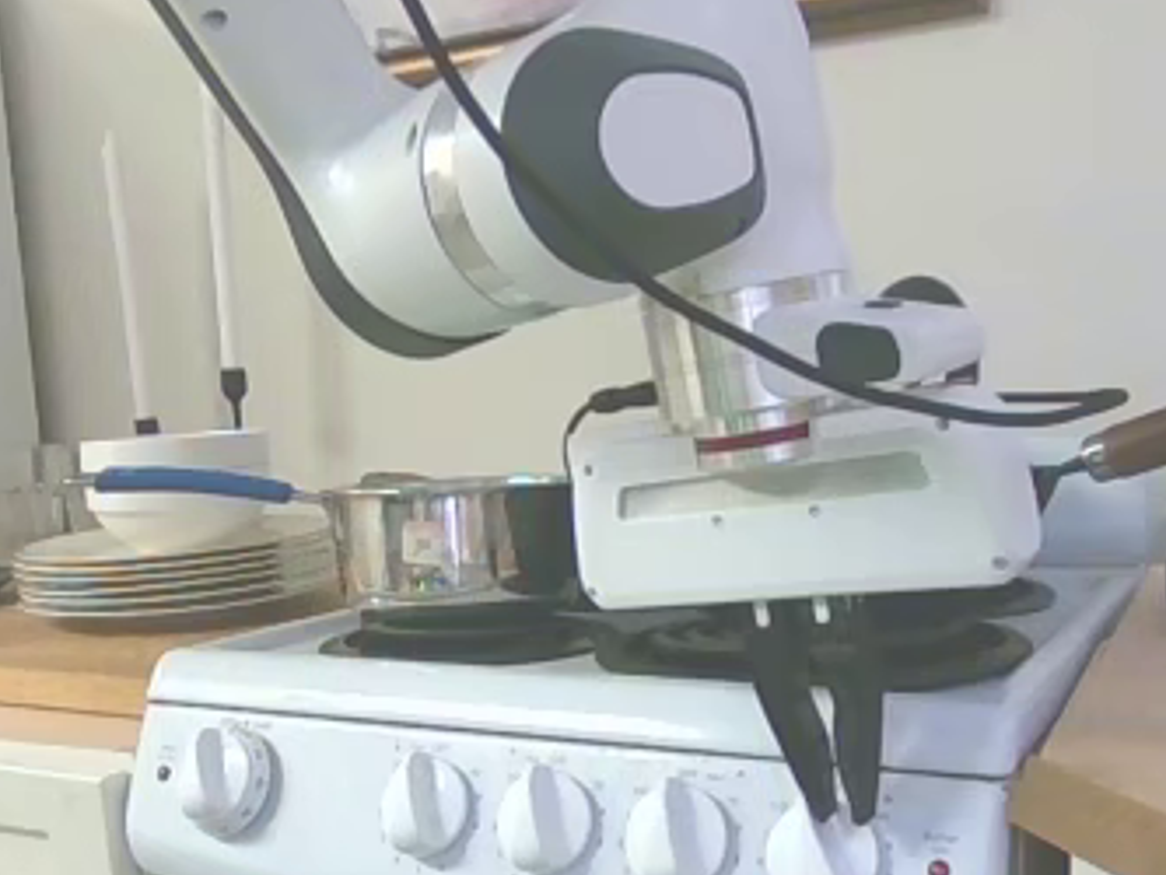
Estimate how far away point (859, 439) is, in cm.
52.3
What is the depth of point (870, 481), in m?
0.530
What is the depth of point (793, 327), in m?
0.512
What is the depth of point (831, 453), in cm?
53.7
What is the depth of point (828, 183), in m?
0.534
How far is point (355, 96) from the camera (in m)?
0.531
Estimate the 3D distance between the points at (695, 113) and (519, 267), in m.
0.078
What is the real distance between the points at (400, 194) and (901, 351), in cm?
18.6
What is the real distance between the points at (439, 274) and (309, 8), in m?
0.115
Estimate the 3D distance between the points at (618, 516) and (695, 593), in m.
0.048
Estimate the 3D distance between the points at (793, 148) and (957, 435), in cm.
12.3
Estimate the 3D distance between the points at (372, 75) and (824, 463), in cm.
23.1
